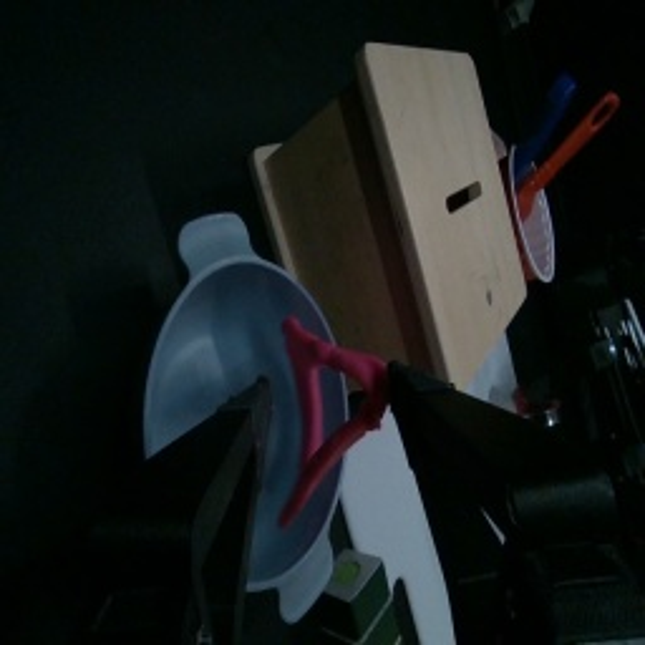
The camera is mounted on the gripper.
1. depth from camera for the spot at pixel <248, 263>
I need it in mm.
193 mm
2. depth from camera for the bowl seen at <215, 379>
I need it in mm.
224 mm
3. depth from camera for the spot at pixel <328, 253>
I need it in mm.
248 mm
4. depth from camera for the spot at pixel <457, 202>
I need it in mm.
252 mm
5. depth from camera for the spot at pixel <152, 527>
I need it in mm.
70 mm
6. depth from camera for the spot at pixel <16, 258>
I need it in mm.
171 mm
